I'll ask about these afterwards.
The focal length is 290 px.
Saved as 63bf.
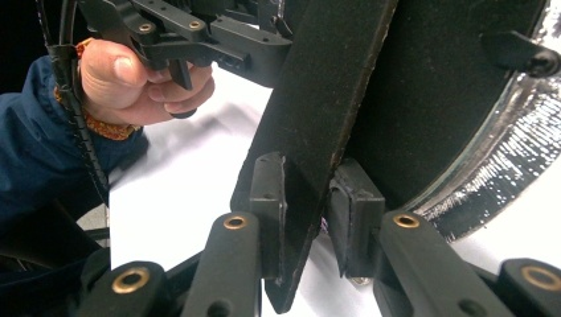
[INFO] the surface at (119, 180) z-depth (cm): 28.2
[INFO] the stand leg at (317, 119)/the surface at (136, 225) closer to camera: stand leg at (317, 119)
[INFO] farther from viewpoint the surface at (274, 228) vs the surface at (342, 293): surface at (342, 293)
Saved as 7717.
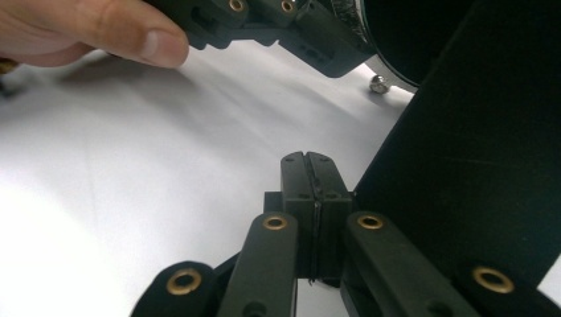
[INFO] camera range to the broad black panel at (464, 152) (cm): 8.0
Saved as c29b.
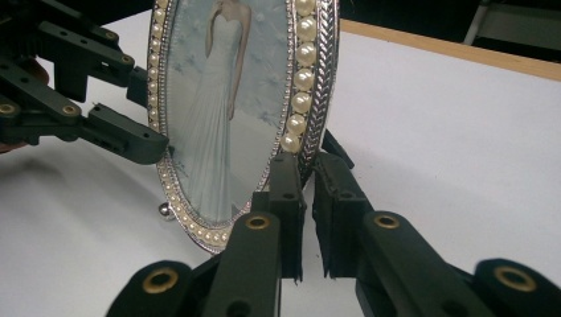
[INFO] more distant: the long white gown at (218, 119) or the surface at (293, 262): long white gown at (218, 119)
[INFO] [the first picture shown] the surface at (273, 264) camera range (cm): 7.5
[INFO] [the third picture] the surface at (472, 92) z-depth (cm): 29.8
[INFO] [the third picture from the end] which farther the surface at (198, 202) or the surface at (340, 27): surface at (198, 202)
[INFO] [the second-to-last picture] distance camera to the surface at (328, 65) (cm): 13.4
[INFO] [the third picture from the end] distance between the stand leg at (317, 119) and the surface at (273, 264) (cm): 4.5
